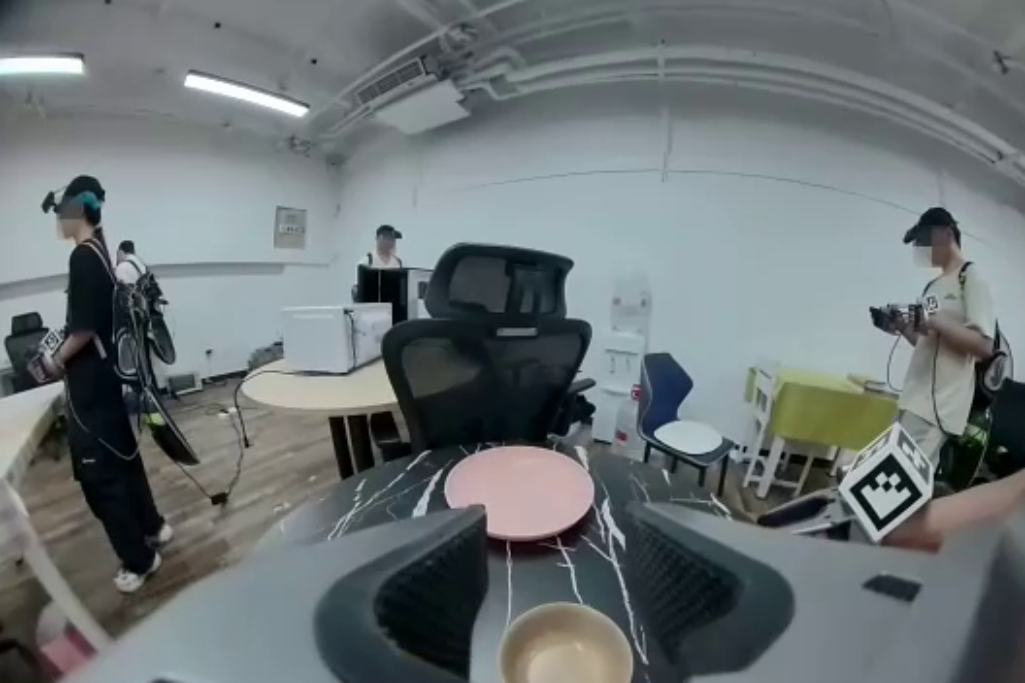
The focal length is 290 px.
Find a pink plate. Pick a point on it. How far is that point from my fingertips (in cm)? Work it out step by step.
Where the fingertips would meet: pixel (570, 502), depth ≈ 11.0 cm
Pink plate: pixel (532, 491), depth ≈ 49.3 cm
Ahead = object depth - fingertip depth = 49.3 - 11.0 = 38.3 cm
Right of the fingertips ≈ -3.9 cm
Down from the fingertips ≈ 16.6 cm
Total distance = √(ahead² + right² + down²) = √(38.3² + (-3.9)² + 16.6²) = 41.9 cm
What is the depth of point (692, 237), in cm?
191.6
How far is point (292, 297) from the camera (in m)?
3.174
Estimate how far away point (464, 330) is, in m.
0.571
